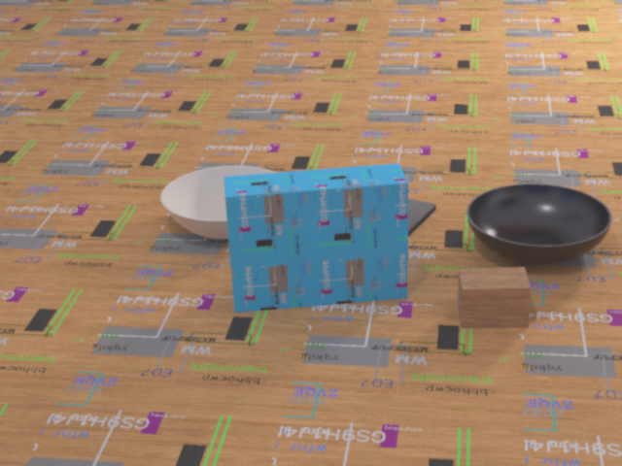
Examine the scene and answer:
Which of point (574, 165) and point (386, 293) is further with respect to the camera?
point (574, 165)

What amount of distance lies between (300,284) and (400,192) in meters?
0.171

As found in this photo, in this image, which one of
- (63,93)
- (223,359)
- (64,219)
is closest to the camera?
(223,359)

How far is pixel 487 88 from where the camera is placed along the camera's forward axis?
6.746ft

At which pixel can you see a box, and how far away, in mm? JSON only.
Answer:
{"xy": [318, 237], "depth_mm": 1328}

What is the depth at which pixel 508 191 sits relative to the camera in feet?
5.069

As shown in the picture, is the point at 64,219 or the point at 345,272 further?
the point at 64,219

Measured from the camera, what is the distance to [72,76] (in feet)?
7.291

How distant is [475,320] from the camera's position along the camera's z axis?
4.284 feet

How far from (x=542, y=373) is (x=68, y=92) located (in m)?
1.248

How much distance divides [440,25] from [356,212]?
1.222 m

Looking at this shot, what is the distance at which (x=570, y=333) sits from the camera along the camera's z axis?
129.2 centimetres

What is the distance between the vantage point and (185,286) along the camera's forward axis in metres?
1.429

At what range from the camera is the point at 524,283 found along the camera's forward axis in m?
1.292

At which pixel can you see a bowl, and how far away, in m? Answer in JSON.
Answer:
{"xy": [538, 222], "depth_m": 1.534}

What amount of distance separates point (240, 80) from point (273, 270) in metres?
0.893

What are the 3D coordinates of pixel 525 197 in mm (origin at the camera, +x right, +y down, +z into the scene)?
(305, -50, 1549)

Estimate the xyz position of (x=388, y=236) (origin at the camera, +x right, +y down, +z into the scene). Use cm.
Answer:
(9.5, 0.4, 133.7)

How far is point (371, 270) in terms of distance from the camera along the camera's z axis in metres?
1.356
